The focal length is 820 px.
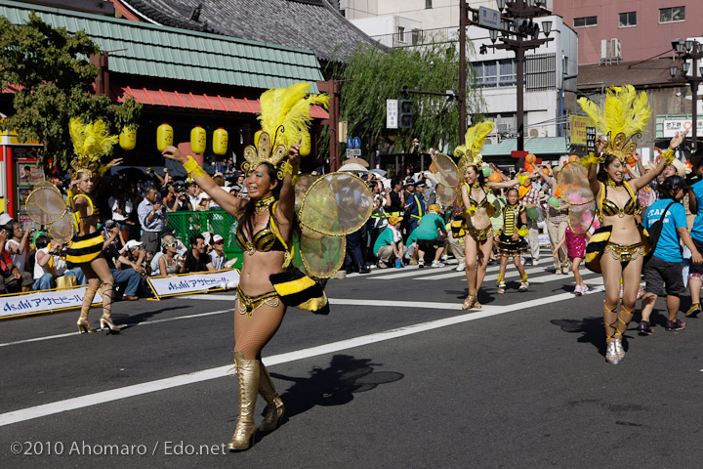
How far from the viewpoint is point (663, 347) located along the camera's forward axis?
332 inches

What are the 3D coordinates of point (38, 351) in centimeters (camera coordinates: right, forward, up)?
(-349, 909, -130)

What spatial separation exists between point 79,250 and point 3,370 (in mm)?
2187

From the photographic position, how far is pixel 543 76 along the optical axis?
5372cm

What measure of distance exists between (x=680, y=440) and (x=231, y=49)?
964 inches

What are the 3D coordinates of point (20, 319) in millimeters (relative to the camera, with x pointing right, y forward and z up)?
(-4978, 12281, -1272)

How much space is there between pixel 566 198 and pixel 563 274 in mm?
8251

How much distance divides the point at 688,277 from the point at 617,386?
13.9 feet

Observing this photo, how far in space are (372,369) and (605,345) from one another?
2670 millimetres

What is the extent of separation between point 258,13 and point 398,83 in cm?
701

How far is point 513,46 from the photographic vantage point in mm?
29344

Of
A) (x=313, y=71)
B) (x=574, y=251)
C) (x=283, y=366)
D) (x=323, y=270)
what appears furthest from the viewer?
(x=313, y=71)

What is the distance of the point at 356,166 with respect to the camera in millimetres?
24969

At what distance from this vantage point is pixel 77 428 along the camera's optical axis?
5.72 meters

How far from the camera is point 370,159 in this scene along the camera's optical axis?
3766cm

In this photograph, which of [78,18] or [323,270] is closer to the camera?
[323,270]

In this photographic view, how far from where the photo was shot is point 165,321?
1110 cm

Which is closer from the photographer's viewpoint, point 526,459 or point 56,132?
point 526,459

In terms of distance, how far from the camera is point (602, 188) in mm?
8000

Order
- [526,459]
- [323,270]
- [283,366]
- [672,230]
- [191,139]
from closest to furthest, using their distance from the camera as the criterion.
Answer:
1. [526,459]
2. [323,270]
3. [283,366]
4. [672,230]
5. [191,139]

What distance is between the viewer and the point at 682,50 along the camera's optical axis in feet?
131

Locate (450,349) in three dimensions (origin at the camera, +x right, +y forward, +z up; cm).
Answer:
(102, 840, -118)

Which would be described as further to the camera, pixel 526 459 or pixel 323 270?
pixel 323 270
